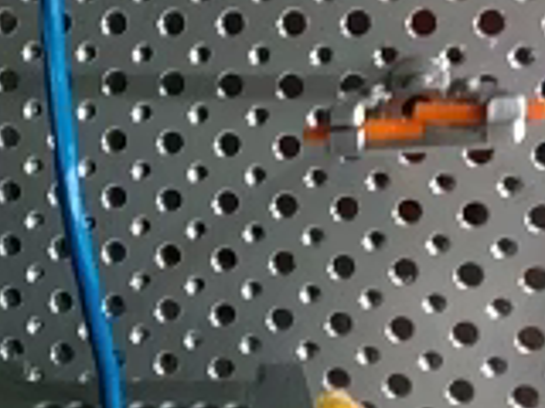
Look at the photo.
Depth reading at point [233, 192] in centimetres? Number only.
35.1
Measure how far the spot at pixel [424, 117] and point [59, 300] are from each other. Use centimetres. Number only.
22.1
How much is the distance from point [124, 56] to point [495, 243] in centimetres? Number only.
13.7
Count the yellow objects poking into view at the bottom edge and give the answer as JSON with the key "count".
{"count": 1}
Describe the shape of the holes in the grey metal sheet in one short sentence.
The holes are round.
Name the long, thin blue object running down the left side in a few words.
A blue cable or wire
